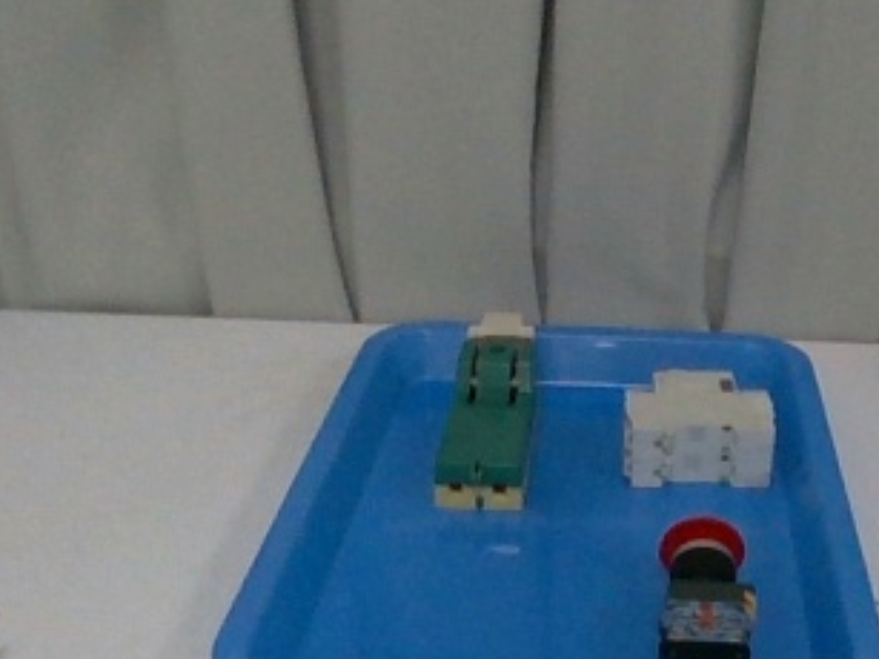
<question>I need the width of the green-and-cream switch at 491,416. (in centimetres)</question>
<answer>About 4.4 centimetres</answer>
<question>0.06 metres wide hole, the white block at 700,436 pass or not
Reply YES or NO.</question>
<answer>NO</answer>
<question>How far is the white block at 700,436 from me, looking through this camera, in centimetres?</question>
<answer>About 59.4 centimetres</answer>
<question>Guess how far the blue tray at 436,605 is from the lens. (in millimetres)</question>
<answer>About 516 millimetres</answer>
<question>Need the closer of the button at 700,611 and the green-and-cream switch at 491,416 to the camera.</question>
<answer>The button</answer>
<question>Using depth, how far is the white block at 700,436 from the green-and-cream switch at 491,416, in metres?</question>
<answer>About 0.110 metres</answer>
